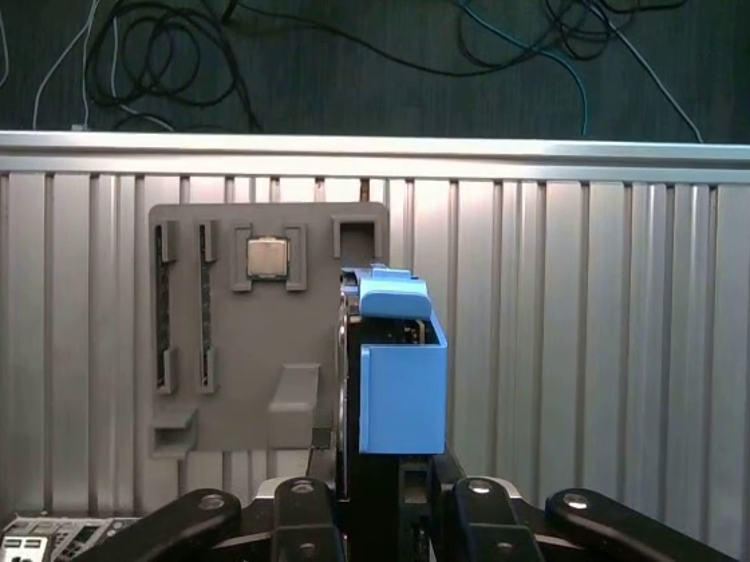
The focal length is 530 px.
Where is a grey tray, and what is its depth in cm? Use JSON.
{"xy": [224, 360], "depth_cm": 46.3}
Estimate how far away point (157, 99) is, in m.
1.313
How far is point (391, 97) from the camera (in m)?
1.322
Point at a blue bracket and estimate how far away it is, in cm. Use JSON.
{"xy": [401, 380], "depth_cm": 11.4}
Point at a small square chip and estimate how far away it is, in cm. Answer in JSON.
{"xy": [269, 257], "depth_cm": 45.2}
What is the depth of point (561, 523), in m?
0.104
